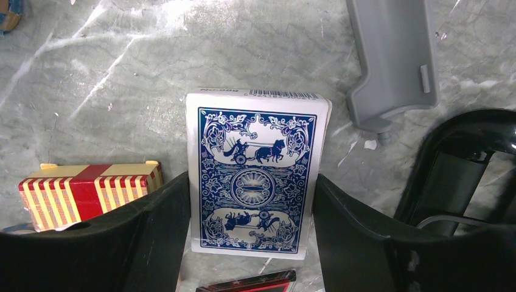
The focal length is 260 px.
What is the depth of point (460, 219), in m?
0.135
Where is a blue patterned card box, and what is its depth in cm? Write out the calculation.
Pixel: (257, 129)
Edges: (188, 168), (316, 177)
Size in pixels = √((316 − 188)² + (177 − 168)²) = 128 px
True size ≈ 5.9 cm
Depth = focal length × true size ÷ size in pixels = 260 × 5.9 ÷ 128 = 12.0 cm
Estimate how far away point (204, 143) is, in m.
0.116
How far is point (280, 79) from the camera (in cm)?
13.4
